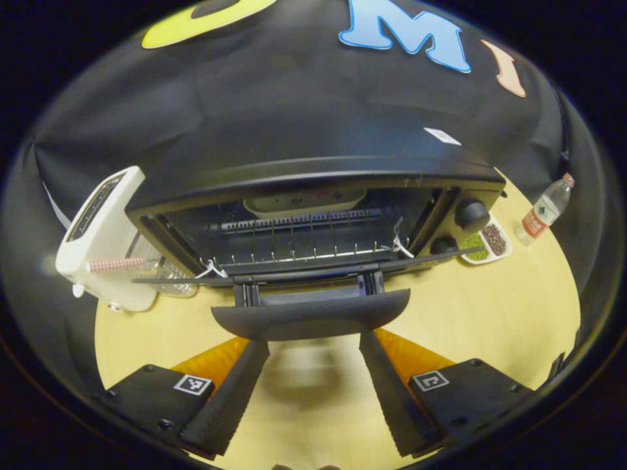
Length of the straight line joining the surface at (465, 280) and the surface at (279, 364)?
Around 29.2 cm.
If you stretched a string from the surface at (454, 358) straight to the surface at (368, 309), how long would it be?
About 22.6 cm.
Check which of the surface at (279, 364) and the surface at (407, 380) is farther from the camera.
Farther: the surface at (279, 364)
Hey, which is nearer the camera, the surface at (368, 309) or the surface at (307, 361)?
Going with the surface at (368, 309).
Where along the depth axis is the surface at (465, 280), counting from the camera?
25.1 cm or so.
